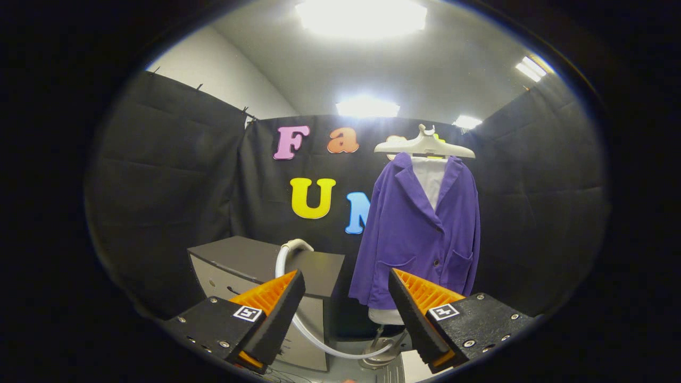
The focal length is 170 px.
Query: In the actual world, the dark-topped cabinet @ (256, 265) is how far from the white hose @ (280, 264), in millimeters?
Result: 105 mm
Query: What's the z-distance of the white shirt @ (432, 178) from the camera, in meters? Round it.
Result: 0.51 m
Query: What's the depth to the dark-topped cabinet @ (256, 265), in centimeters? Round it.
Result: 45 cm
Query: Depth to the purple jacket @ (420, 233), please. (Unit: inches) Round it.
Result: 19 in
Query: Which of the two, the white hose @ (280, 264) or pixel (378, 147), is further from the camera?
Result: Pixel (378, 147)
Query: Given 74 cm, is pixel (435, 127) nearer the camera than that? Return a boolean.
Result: False
